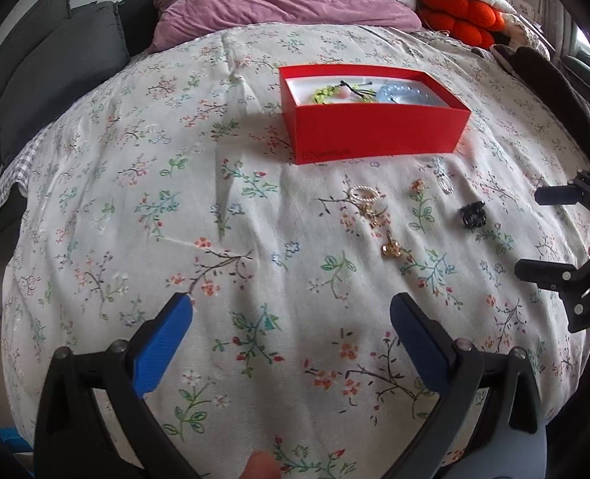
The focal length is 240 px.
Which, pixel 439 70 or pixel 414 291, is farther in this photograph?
pixel 439 70

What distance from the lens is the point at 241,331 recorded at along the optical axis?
0.13 m

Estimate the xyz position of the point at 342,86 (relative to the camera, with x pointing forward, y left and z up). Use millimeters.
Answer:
(191, -47, 147)

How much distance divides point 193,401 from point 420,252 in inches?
6.84

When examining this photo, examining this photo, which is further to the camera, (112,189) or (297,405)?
(112,189)

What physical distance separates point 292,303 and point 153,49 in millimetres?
726

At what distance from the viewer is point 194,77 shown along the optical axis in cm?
28.1

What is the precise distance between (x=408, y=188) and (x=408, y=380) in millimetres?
144

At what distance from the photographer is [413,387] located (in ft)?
0.34

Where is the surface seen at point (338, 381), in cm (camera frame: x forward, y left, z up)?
(10.9, -2.3, -7.6)

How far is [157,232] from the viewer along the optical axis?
160mm

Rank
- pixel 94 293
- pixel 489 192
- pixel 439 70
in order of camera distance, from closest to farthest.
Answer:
1. pixel 94 293
2. pixel 489 192
3. pixel 439 70

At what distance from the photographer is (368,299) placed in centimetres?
13.5

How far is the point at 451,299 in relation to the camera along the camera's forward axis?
0.13 metres

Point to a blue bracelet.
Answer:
[407, 92]

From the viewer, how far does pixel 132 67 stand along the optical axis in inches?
13.28

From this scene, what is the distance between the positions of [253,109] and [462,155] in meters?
0.24

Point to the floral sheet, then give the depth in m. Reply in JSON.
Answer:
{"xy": [107, 225], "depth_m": 0.168}

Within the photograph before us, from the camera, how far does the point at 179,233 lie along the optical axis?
15.8 centimetres

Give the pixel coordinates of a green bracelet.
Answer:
(325, 94)
